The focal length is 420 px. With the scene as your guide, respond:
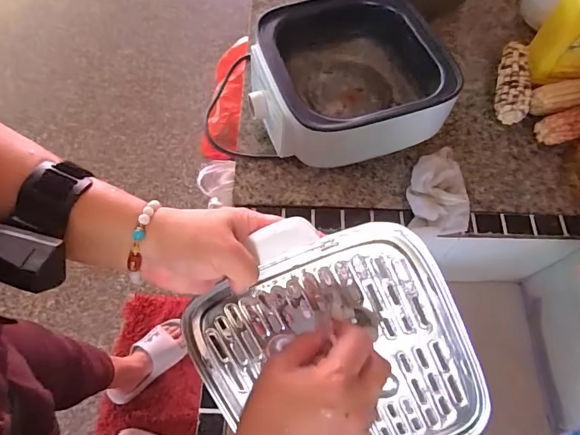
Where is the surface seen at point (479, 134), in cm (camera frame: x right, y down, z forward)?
(28.7, -12.6, 62.8)

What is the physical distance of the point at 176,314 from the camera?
121.9cm

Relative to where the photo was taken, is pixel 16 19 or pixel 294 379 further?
pixel 16 19

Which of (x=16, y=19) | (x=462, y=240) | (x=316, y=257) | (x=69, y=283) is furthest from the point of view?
(x=16, y=19)

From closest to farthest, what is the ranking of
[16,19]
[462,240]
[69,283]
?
[462,240], [69,283], [16,19]

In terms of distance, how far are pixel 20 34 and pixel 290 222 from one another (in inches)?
77.75

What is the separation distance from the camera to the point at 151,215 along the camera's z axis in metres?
0.306

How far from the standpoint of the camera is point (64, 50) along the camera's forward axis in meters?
1.722

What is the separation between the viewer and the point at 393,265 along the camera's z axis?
0.333 metres

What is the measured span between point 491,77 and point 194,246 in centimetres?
58.3

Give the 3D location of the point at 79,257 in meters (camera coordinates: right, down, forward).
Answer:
(-0.160, 0.030, 0.314)

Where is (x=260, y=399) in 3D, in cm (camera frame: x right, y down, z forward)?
(-2.0, 12.3, 28.2)

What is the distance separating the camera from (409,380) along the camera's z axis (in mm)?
361

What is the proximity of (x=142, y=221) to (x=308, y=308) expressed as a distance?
15.3 centimetres

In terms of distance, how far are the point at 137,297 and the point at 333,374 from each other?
1095 millimetres

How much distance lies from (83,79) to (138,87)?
0.735 ft

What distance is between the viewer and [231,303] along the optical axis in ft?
1.171

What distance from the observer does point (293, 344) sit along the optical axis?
323 millimetres

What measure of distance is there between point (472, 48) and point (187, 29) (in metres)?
1.477

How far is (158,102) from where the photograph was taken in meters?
1.626

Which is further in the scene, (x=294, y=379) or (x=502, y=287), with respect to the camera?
(x=502, y=287)

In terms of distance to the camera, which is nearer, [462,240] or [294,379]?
[294,379]

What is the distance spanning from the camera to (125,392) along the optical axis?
112.5cm
